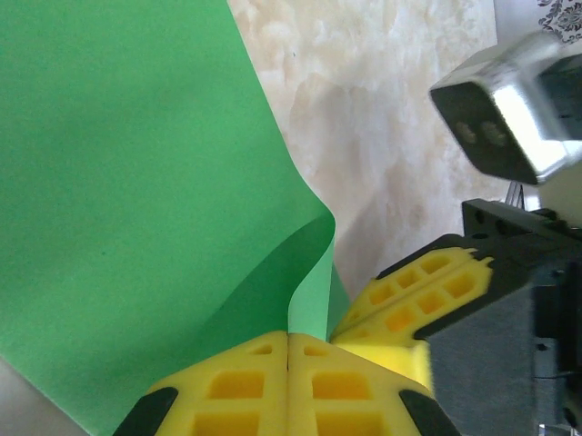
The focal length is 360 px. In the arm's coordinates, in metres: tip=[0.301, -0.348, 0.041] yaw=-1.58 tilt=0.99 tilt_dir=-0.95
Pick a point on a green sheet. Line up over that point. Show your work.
Green sheet: pixel (165, 229)
Going straight down, the gripper lands at: (227, 336)
Gap right in the picture ~ -0.022 m
Gap up in the picture ~ 0.032 m
Picture right, in the arm's axes = (cos(yaw), sin(yaw)) = (cos(-1.58), sin(-1.58)) = (-0.009, -1.000)
Picture up, in the arm's axes = (-sin(yaw), cos(yaw)) = (1.000, -0.009)
Move = gap right * picture right + gap up * picture up = -0.022 * (-0.009, -1.000) + 0.032 * (1.000, -0.009) = (0.032, 0.022) m
New position = tip + move = (0.301, -0.348) + (0.032, 0.022) = (0.333, -0.326) m
Length of the move = sqrt(0.032**2 + 0.022**2) = 0.039 m
Lined up already (within 0.02 m)? 0.039 >= 0.02, so no
